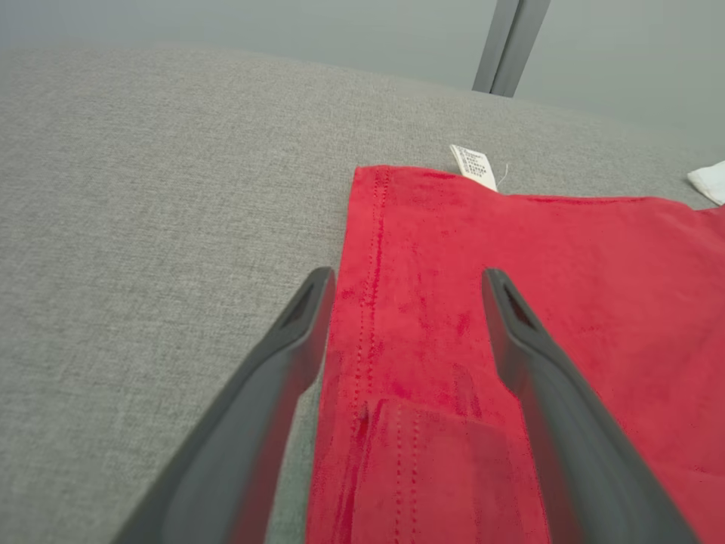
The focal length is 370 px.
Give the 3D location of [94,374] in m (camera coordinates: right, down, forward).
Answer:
(-0.088, 0.034, 0.128)

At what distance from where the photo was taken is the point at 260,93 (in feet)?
0.857

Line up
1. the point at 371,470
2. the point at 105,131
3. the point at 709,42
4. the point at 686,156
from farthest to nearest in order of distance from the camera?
the point at 709,42
the point at 686,156
the point at 105,131
the point at 371,470

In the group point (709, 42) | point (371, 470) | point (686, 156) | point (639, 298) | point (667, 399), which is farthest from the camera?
point (709, 42)

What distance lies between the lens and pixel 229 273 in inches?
6.16

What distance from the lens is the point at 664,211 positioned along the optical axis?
0.198 meters

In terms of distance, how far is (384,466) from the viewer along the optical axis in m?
0.113

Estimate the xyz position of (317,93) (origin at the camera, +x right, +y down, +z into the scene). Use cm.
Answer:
(-3.3, -13.3, 27.2)

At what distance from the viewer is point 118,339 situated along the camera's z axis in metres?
0.136

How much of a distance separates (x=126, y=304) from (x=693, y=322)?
24.0 cm

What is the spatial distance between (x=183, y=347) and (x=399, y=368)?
77 millimetres

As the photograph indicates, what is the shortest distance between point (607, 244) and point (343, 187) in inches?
5.63

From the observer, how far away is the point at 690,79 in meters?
0.533

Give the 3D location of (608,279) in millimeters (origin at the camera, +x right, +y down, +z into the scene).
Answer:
(119, 4, 168)

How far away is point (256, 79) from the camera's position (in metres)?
0.278

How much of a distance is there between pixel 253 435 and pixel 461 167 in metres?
0.180

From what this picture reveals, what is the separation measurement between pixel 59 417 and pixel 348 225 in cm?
12.3

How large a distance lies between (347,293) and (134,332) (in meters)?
0.078

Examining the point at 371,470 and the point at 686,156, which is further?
the point at 686,156

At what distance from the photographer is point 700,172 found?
0.240m

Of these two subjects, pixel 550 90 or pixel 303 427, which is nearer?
pixel 303 427

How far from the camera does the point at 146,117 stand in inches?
8.91

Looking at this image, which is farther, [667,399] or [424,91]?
[424,91]
